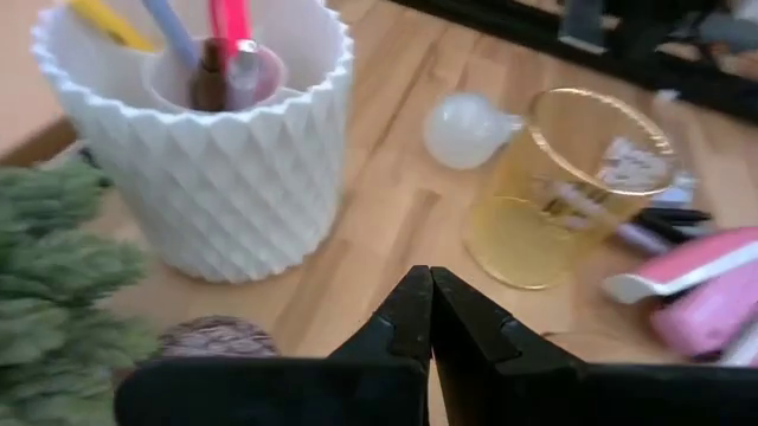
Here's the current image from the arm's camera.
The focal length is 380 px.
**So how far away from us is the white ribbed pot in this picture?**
approx. 15 centimetres

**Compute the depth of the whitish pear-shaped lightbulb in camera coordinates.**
approx. 29 centimetres

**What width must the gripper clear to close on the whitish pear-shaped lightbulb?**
approx. 6 centimetres

